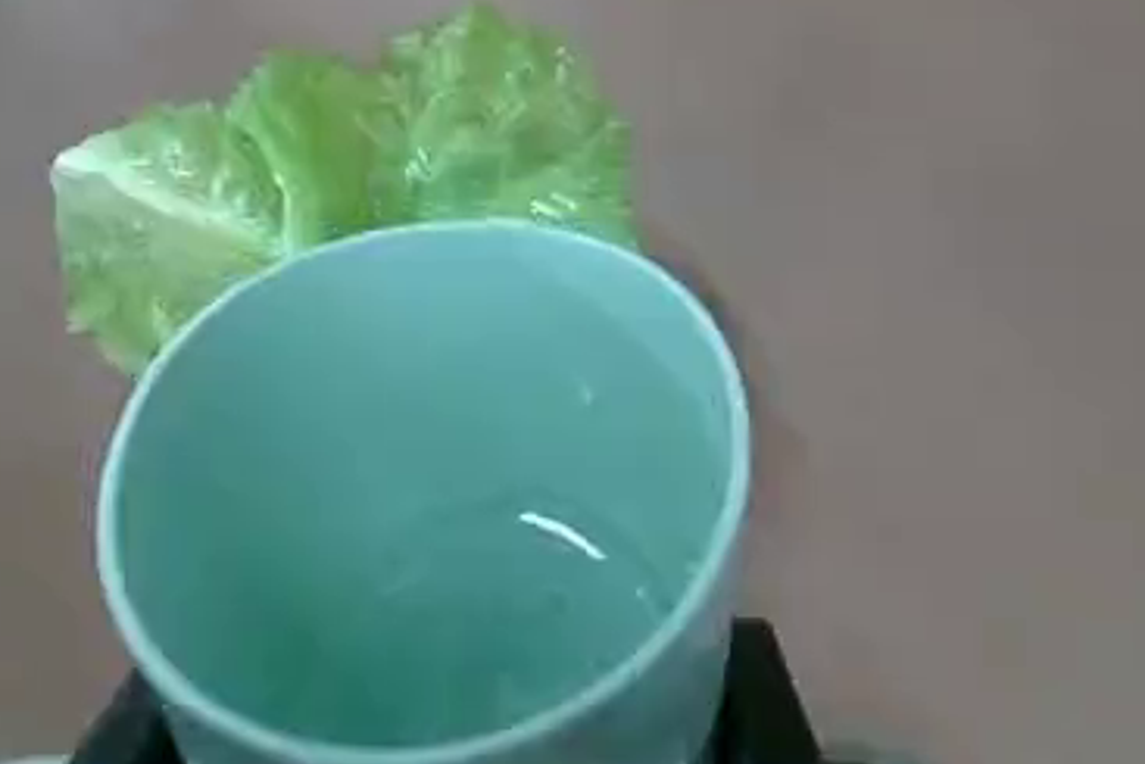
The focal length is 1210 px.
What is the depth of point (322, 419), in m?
0.16
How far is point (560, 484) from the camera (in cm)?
16.8
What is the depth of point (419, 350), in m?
0.16
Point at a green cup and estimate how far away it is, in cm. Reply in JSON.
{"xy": [428, 559], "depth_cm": 17.5}
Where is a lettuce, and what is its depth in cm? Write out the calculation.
Position in the image: (335, 173)
Edge pixels: (57, 249), (614, 109)
Size in pixels = √((614 − 57)² + (249 − 109)²) = 574 px
Physical size ≈ 15.2 cm
Distance from the camera = focal length × physical size / size in pixels = 1210 × 15.2 / 574 = 32.0 cm
